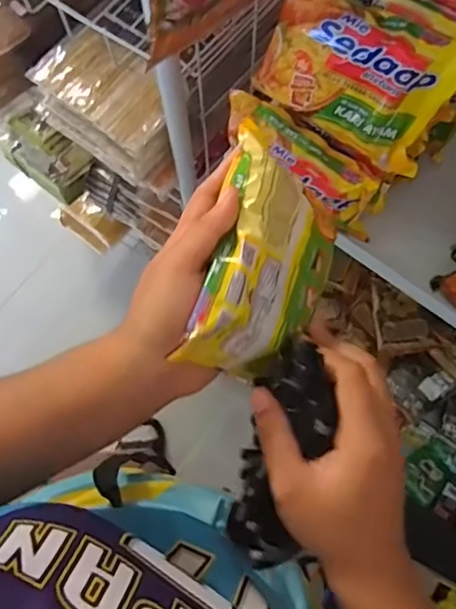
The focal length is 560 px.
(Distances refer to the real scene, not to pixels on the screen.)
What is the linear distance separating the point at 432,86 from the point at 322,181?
11.2cm

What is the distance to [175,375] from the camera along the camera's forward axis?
32.7cm

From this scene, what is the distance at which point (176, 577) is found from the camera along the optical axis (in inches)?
11.46

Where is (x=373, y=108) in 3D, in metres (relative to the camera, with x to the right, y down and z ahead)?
(0.114, -0.153, 0.419)

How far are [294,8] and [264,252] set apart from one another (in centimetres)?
21.9

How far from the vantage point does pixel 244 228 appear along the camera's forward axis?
0.316 metres

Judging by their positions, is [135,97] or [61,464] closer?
[61,464]

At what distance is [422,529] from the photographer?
3.925ft

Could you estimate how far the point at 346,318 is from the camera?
902 mm

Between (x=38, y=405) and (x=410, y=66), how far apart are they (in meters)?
0.338

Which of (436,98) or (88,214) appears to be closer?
(436,98)

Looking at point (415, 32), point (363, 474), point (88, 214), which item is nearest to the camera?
point (363, 474)

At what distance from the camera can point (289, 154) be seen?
0.468m

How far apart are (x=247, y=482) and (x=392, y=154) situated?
0.915 feet

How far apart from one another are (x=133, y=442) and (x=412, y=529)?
0.622 m

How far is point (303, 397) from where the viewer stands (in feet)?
1.042

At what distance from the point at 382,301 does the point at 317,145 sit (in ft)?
1.508

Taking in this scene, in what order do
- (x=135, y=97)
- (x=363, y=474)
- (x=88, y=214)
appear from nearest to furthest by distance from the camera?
(x=363, y=474)
(x=135, y=97)
(x=88, y=214)

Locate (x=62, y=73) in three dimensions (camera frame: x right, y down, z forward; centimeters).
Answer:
(-17.8, -25.0, 59.4)

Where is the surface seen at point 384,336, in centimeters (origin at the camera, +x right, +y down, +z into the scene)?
(24.5, 4.9, 86.9)

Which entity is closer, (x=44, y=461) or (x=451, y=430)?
(x=44, y=461)

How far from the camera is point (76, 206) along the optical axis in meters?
1.188

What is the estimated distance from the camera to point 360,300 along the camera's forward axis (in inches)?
35.19
